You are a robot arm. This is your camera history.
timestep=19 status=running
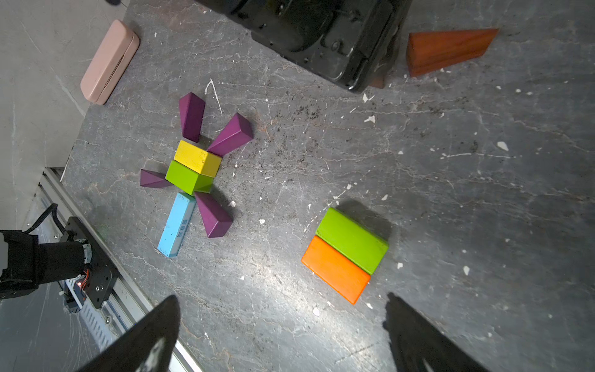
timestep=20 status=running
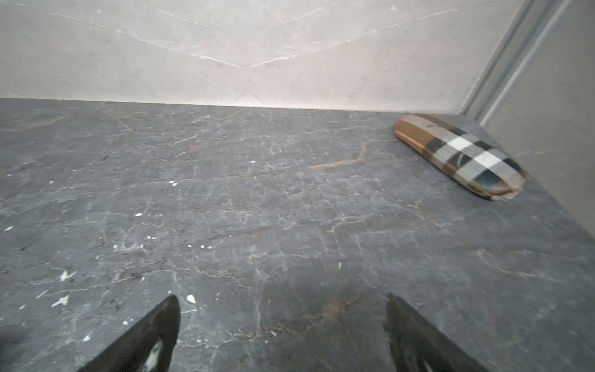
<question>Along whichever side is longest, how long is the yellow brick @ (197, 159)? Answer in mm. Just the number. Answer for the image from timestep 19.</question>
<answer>65</answer>
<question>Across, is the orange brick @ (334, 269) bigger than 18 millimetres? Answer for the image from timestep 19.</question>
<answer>Yes</answer>
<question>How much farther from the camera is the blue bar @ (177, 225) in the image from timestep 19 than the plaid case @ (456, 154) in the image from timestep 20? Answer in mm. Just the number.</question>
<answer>42</answer>
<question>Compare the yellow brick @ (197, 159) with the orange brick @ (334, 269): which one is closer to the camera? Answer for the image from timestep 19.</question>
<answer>orange brick</answer>
